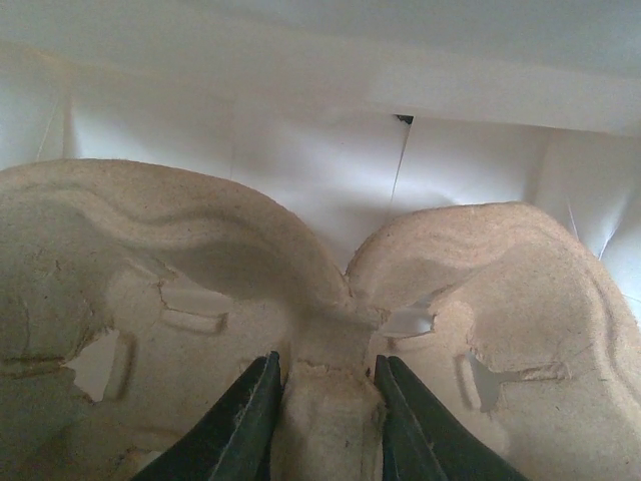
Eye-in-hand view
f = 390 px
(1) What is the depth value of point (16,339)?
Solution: Roughly 8.6 centimeters.
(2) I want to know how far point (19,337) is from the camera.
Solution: The depth is 8.6 centimeters.
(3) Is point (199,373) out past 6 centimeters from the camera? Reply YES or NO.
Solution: YES.
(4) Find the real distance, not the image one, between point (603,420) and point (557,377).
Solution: I get 1.1 centimeters.
